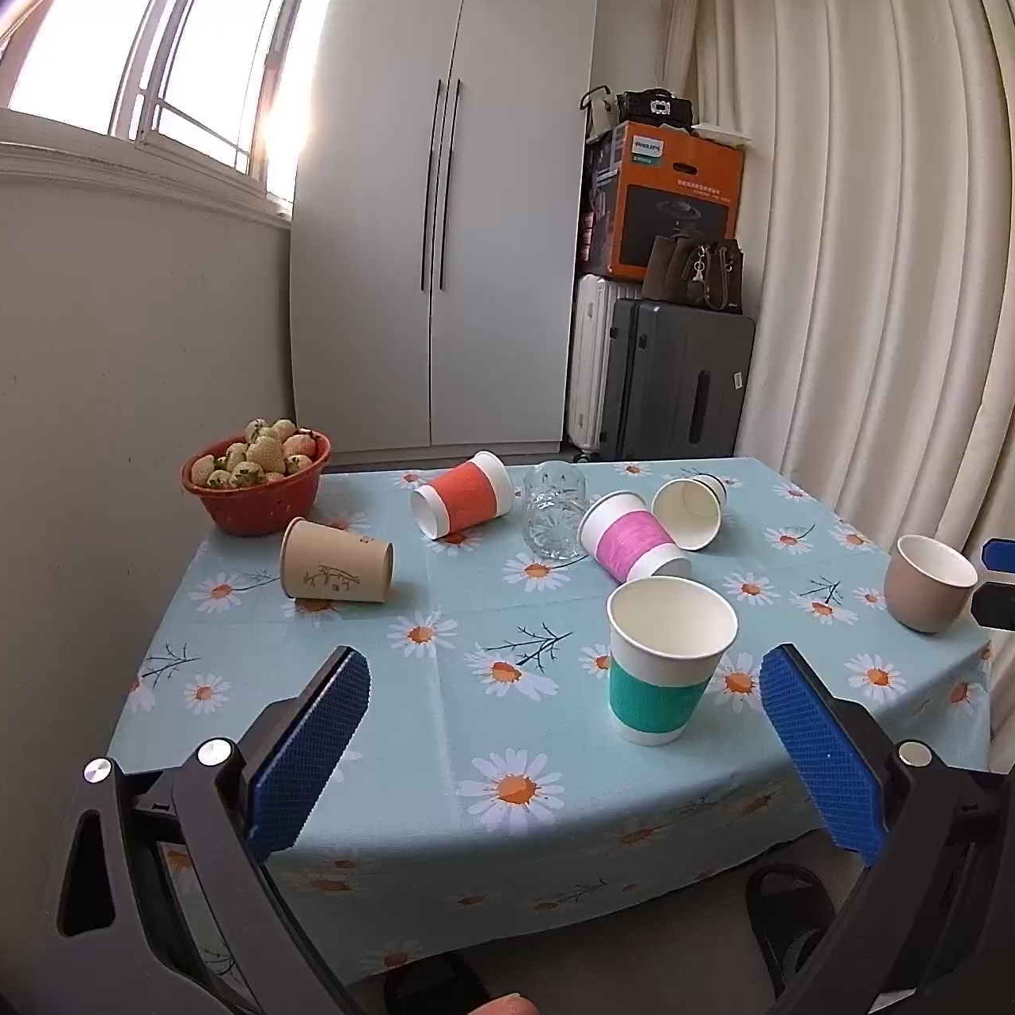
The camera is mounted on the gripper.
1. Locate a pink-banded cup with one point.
<629, 537>
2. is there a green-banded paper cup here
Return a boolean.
true
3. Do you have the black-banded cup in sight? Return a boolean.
true
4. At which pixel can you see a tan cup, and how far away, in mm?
<336, 562>, 358 mm
